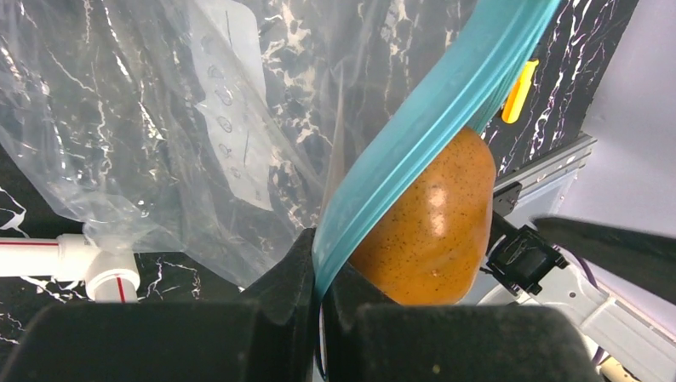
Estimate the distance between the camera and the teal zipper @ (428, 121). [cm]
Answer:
8.7 centimeters
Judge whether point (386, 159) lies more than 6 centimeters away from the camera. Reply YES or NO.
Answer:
YES
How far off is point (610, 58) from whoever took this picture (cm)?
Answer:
54.6 centimeters
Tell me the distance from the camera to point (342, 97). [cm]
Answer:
32.7 centimeters
